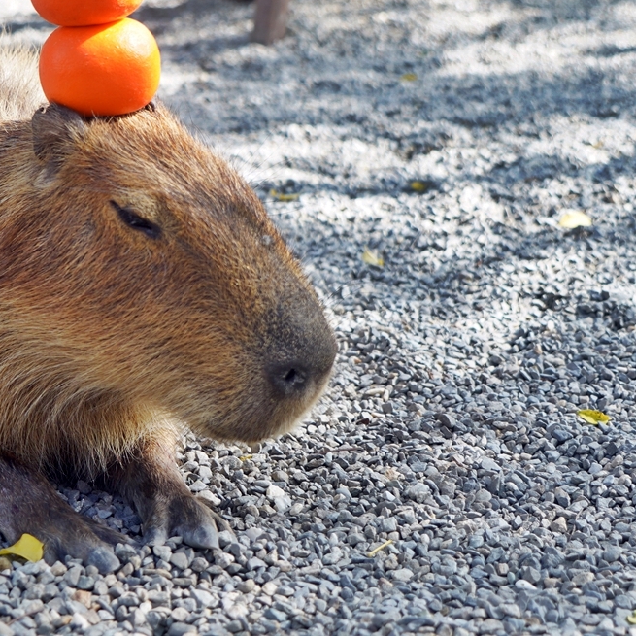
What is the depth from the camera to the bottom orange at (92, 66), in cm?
113.1
